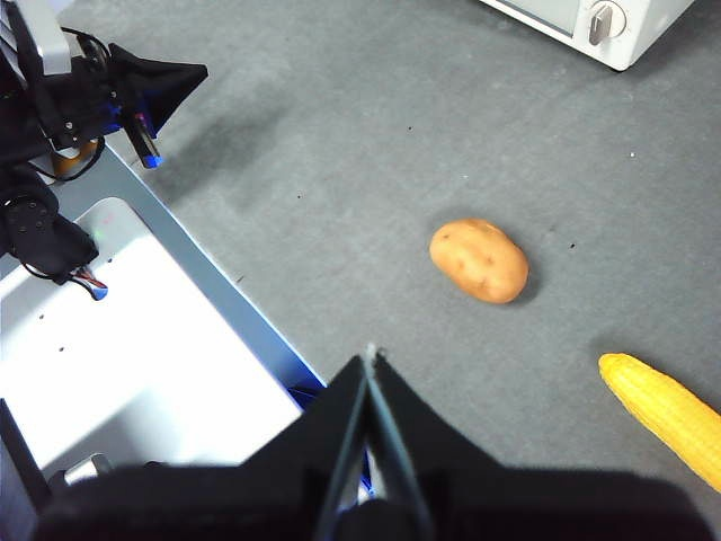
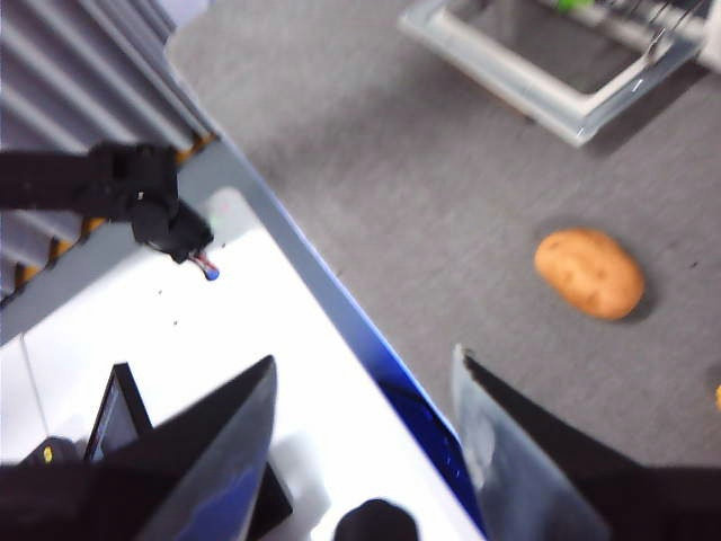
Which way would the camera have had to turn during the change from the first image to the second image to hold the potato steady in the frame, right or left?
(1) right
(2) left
1
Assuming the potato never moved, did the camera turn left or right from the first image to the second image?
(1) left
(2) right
1
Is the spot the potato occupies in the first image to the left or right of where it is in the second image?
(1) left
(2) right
1
